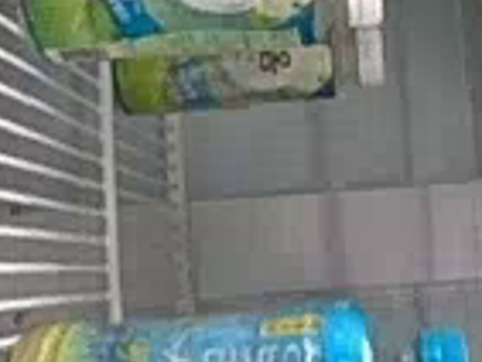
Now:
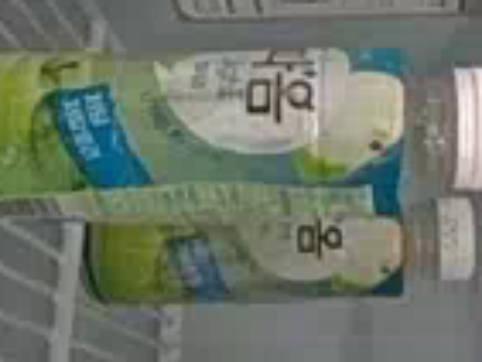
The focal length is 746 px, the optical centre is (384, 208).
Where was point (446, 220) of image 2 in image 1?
[362, 43]
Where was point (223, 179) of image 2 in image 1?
[207, 28]
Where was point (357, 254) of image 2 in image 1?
[300, 70]
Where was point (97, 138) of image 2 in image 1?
[127, 8]
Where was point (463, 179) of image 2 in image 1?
[354, 20]
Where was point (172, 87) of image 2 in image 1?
out of view
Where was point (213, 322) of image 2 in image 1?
[205, 127]
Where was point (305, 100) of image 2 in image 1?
out of view
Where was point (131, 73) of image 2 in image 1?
out of view
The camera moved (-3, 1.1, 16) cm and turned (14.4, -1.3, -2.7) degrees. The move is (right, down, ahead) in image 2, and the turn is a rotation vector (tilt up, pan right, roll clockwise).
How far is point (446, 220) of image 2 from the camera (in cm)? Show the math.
In image 1: (362, 43)
Lens distortion: small
Without the rotation = (362, 43) rotated by (-14.4, 1.3, 2.7) degrees = (383, 233)
Parallax in x = 383 - 446 = -63 px
Pixels from centre = 383 - 384 = -1 px
Depth = (focal length × move right - pixels from centre × move ahead) / parallax = (746 × (-3) - (-1) × 16) / (-63) = (-2238 - (-16)) / (-63) = -2222 / (-63) = 35.3 cm
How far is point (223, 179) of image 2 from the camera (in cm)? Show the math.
In image 1: (207, 28)
Lens distortion: small
Without the rotation = (207, 28) rotated by (-14.4, 1.3, 2.7) degrees = (234, 212)
Parallax in y = 212 - 179 = 33 px
Pixels from centre = 212 - 208 = 4 px
Depth = (focal length × move down - pixels from centre × move ahead) / parallax = (746 × 1.1 - 4 × 16) / 33 = (820.6 - 64) / 33 = 756.6 / 33 = 22.9 cm
